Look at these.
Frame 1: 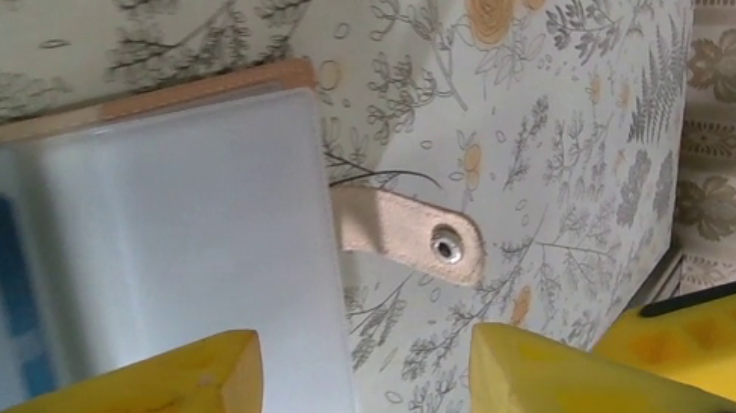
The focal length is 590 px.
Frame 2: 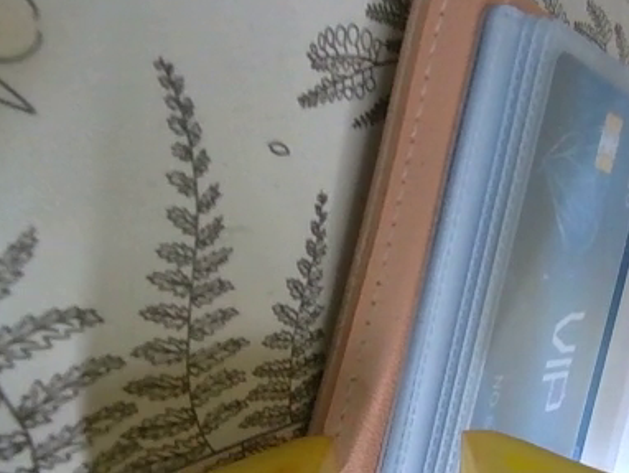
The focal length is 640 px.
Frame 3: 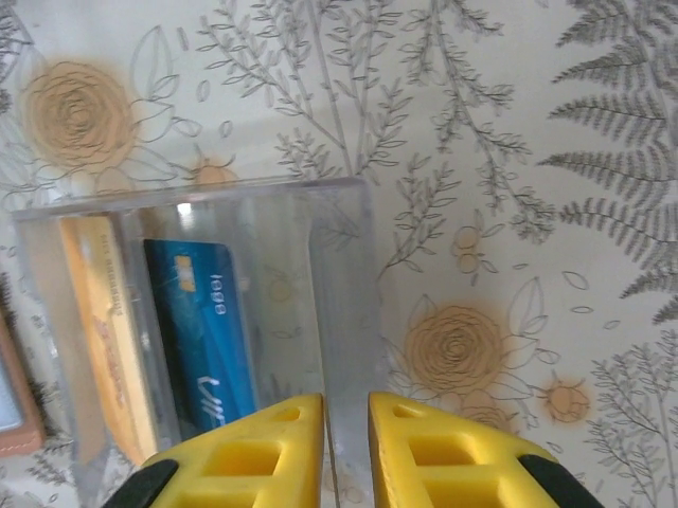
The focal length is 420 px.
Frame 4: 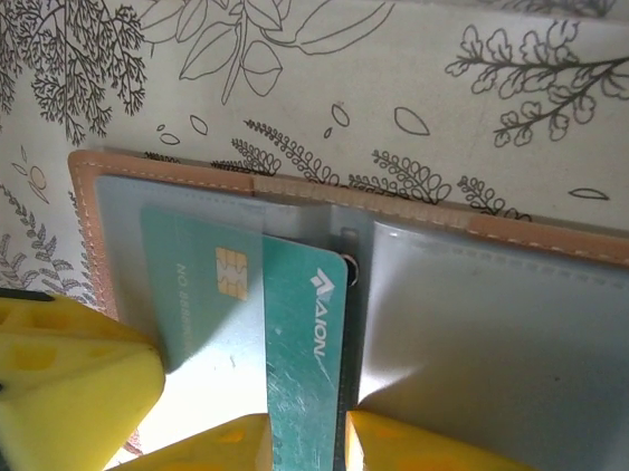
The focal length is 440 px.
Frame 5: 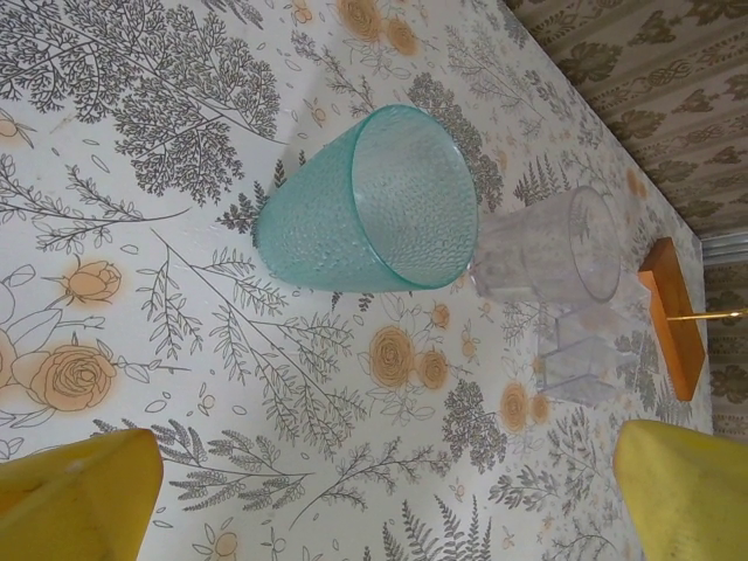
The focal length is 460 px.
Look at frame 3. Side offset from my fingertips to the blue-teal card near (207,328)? It's 41 mm left.
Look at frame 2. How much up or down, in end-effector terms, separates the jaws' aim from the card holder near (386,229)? Approximately 33 mm up.
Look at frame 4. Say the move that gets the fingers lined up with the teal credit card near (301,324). It needs 2 mm left and 24 mm up.
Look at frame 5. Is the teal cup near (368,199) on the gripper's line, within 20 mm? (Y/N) Y
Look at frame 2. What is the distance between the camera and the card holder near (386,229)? About 90 mm.
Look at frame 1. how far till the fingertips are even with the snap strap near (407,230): It's 72 mm.
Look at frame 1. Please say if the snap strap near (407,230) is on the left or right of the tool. From what I can see, right.
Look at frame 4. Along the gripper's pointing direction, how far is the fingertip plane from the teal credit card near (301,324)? 5 mm or so.
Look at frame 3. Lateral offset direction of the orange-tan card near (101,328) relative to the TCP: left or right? left
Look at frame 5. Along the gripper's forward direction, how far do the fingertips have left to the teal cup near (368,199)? 177 mm or so.
